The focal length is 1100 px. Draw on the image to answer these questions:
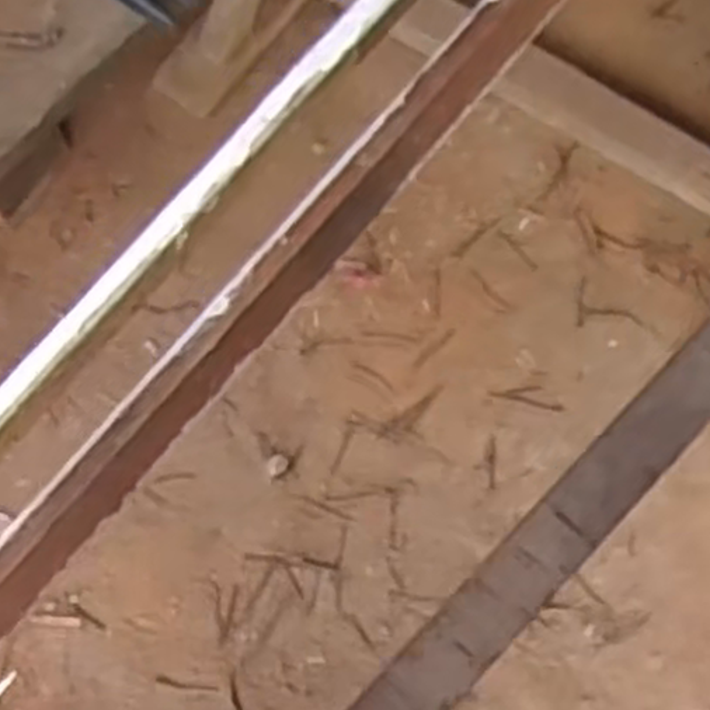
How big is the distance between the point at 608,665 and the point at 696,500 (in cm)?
22.9

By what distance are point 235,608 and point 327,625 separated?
0.113m

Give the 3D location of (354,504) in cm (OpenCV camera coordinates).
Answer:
(-0.2, 18.8, 139.1)

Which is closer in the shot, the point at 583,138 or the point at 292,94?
the point at 292,94

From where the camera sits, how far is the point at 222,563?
1.346m

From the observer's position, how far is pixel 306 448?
4.576 feet

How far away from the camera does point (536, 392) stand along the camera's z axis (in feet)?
4.757

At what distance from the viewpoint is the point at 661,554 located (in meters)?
1.380

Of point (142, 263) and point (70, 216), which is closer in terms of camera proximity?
point (142, 263)

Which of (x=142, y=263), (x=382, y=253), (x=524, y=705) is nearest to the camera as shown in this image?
(x=142, y=263)

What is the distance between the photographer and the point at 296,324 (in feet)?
4.736

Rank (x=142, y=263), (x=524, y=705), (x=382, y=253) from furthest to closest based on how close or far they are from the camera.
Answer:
(x=382, y=253) > (x=524, y=705) > (x=142, y=263)

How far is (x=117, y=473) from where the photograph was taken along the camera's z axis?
0.586 m

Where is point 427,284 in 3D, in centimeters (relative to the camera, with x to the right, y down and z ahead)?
(9.6, -9.5, 148.9)

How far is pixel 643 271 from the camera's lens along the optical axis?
4.940 feet

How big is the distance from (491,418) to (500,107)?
0.455m

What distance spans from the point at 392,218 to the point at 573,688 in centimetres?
63.6

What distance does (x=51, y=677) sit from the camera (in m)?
1.276

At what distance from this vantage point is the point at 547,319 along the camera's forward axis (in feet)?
4.879

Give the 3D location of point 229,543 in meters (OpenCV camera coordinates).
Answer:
(-0.155, 0.232, 1.354)

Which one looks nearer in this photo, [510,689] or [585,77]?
[510,689]

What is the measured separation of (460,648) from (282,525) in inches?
32.44

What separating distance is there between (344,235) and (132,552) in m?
0.806
